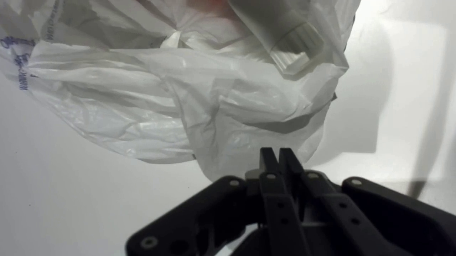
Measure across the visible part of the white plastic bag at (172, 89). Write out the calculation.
Actual size ≈ 22.8 cm
Endpoints: (23, 89), (334, 89)
Size in the image = 334 - 23 = 311 px
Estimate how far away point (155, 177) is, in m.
0.264
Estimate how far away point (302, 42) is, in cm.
16.2
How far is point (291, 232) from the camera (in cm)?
8.2
